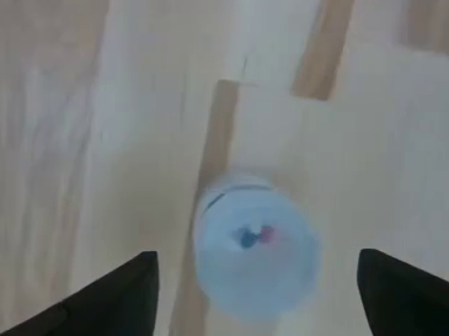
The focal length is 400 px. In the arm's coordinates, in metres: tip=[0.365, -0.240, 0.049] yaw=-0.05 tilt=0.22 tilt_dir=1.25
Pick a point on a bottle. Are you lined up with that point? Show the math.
Bottle: pixel (255, 248)
Spot straight below the gripper: (258, 269)
Error right in the picture ≈ -0.001 m
Error up in the picture ≈ 0.009 m
Picture right, in the arm's axes = (cos(yaw), sin(yaw)) = (cos(-0.05), sin(-0.05)) = (0.999, -0.050)
Picture up, in the arm's axes = (-sin(yaw), cos(yaw)) = (0.050, 0.999)
Move = error right · picture right + error up · picture up = -0.001 · (0.999, -0.050) + 0.009 · (0.050, 0.999) = (-0.001, 0.009) m
New position = tip + move = (0.365, -0.240) + (-0.001, 0.009) = (0.364, -0.231) m
Distance to move = √((-0.001)² + 0.009²) = 0.009 m
Lined up (within 0.02 m)? 0.009 < 0.02, so yes
